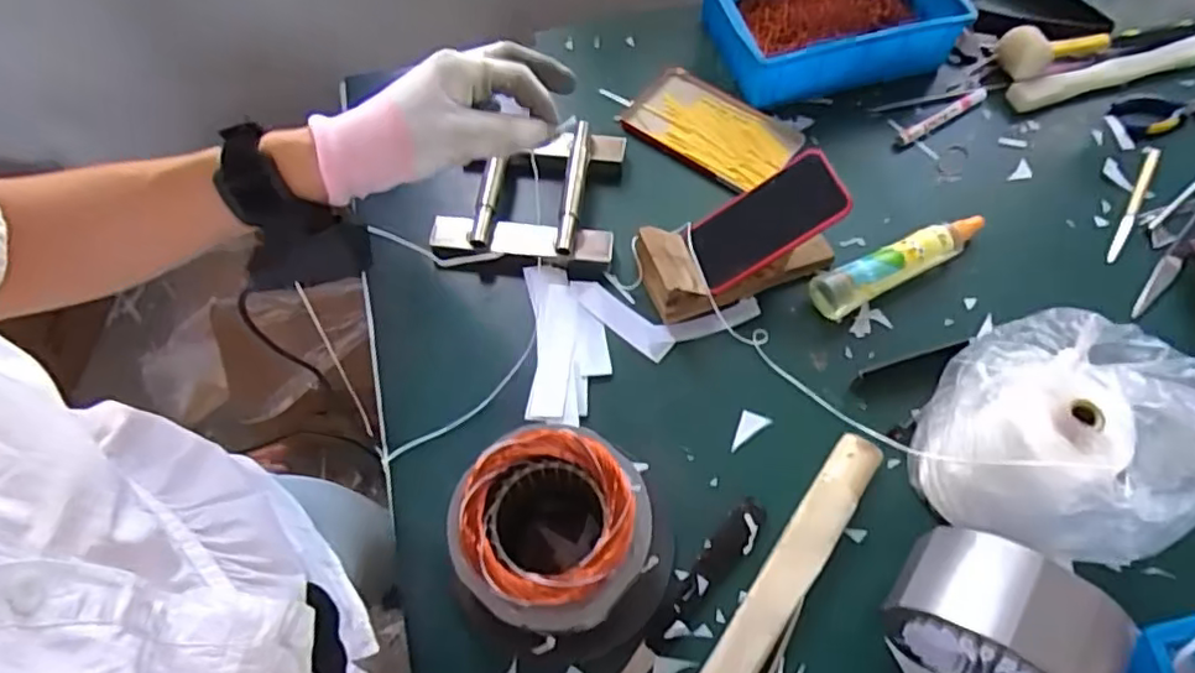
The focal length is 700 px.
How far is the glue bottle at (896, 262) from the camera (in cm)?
75.7
